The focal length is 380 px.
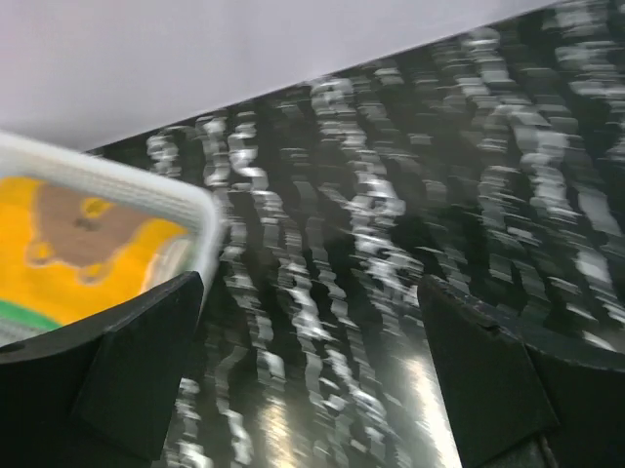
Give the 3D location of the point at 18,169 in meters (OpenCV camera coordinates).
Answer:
(-0.349, -0.081, 0.445)

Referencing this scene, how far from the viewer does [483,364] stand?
94mm

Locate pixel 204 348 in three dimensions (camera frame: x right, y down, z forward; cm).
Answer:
(-12.4, 12.7, 43.2)

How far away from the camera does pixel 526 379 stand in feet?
0.246

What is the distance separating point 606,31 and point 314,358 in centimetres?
55.6

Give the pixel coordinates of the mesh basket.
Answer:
[146, 190]

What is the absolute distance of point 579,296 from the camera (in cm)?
40.9

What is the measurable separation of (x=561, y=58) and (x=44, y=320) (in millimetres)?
686

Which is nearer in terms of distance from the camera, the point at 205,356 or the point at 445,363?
the point at 445,363

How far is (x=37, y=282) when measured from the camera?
1.311ft

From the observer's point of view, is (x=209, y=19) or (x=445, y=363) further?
(x=209, y=19)

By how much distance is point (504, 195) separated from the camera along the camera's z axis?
0.446 metres

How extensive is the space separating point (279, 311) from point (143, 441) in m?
0.335

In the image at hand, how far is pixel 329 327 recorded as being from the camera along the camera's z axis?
42.6 cm

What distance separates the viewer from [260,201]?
1.550ft

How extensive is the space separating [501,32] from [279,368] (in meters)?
0.515

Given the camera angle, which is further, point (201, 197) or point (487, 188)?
point (487, 188)

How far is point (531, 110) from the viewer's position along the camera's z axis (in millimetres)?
471

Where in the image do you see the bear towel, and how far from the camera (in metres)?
[89, 249], 0.399 metres
